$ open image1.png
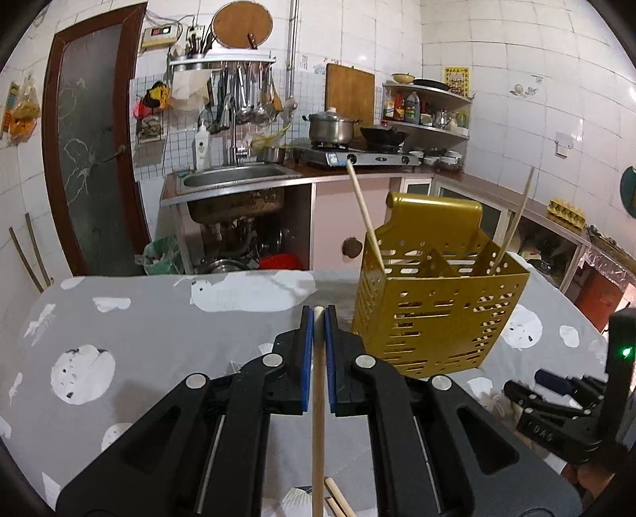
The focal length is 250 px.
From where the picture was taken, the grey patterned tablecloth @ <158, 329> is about 25 cm away.
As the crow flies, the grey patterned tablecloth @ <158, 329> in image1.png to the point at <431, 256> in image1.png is 32 cm.
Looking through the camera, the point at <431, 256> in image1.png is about 23 cm away.
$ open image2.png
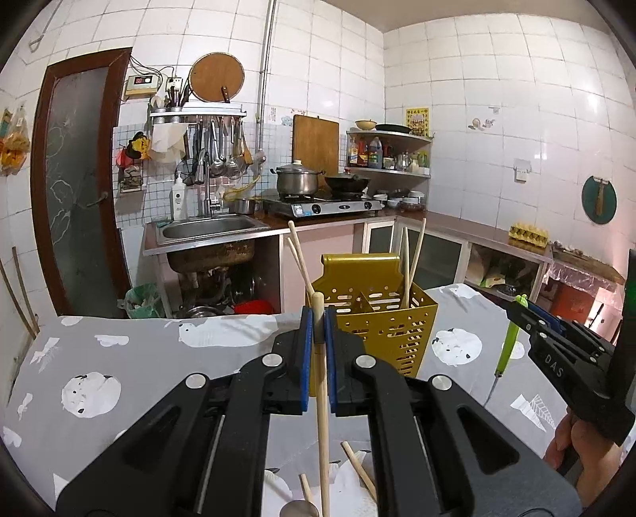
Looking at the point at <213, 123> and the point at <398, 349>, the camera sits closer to the point at <398, 349>.
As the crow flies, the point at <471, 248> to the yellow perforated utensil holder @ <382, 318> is 130 cm.
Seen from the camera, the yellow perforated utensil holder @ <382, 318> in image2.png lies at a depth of 25 cm.
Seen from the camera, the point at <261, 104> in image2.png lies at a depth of 138 cm.
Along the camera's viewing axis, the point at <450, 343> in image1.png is 19 cm out.
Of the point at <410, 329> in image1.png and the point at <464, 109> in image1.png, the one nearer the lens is the point at <410, 329> in image1.png.
